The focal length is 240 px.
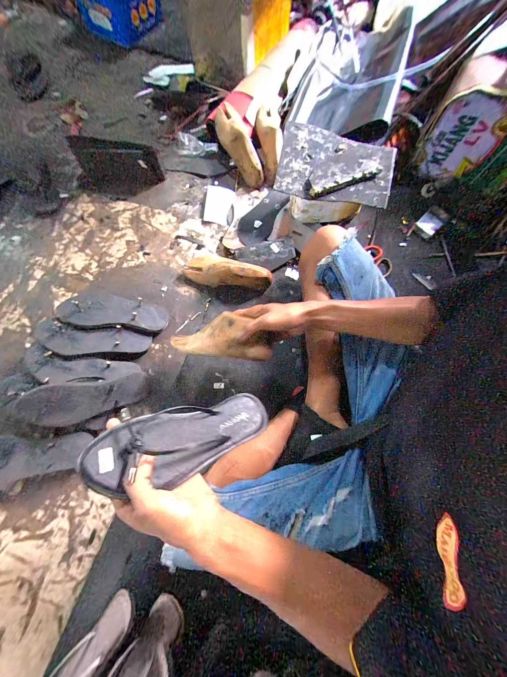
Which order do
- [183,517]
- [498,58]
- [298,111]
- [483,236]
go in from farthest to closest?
[298,111]
[483,236]
[498,58]
[183,517]

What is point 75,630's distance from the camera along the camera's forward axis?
0.43m

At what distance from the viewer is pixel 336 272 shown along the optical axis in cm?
46.1

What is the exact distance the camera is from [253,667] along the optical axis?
0.39 meters

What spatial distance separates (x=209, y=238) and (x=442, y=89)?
65.8cm

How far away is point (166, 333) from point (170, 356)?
5.9 cm

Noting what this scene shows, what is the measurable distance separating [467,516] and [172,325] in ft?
2.16

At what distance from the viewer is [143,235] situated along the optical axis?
675mm

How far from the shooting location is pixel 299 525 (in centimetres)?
37.8

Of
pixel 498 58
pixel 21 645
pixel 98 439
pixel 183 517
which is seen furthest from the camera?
pixel 498 58

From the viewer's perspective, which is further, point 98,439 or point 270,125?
point 270,125

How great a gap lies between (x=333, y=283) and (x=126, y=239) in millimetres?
585

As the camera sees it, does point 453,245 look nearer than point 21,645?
No

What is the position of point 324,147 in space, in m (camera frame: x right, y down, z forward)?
(0.170, -0.457, 0.568)

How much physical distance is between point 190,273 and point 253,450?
1.471 ft

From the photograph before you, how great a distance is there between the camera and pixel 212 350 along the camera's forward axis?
45.0 centimetres

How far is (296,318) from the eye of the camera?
0.41m

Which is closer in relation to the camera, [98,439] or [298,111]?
[98,439]

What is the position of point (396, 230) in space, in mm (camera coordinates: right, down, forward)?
(409, -308, 674)

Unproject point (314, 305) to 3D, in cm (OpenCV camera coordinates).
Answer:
(10.6, -5.7, 41.0)

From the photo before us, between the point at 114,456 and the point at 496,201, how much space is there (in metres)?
1.00

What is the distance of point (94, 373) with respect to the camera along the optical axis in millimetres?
544

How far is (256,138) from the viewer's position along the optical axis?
27.80 inches
